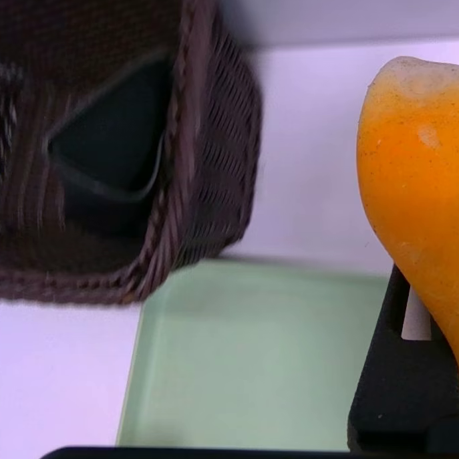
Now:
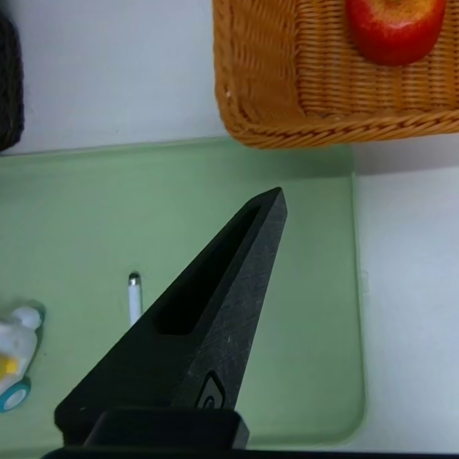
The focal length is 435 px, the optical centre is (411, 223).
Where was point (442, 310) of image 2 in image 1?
out of view
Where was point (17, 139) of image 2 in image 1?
[241, 236]
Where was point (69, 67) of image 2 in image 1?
[314, 147]
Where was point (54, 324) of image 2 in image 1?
out of view
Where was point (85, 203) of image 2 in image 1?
[313, 342]
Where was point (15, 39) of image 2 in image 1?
[259, 107]
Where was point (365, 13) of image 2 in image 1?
out of view
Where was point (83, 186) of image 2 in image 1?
[312, 317]
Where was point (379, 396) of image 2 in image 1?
out of view
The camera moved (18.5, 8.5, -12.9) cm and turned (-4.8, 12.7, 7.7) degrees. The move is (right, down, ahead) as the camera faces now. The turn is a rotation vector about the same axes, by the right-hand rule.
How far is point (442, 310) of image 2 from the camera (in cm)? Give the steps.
In image 1: out of view, so can't triangulate
Estimated depth ~ 37.4 cm
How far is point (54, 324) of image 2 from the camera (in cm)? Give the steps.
In image 1: out of view, so can't triangulate
Estimated depth ~ 38.6 cm
